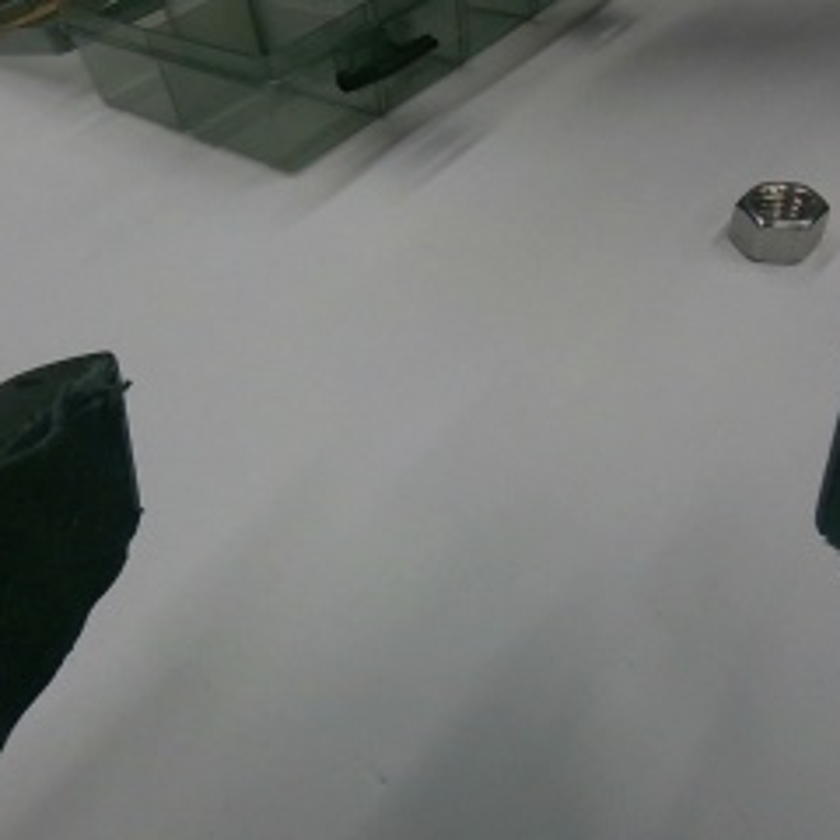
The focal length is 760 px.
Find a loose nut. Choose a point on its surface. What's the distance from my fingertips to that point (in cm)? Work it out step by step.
Where the fingertips would meet: at (490, 433), depth ≈ 11.2 cm
Loose nut: at (782, 222), depth ≈ 20.1 cm
Ahead = object depth - fingertip depth = 20.1 - 11.2 = 8.9 cm
Right of the fingertips ≈ 8.6 cm
Down from the fingertips ≈ -5.5 cm
Distance = sqrt(ahead^2 + right^2 + down^2) = sqrt(8.9^2 + 8.6^2 + (-5.5)^2) = 13.5 cm
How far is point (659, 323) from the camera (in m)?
0.195
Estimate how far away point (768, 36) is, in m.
0.301
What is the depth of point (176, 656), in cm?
14.8
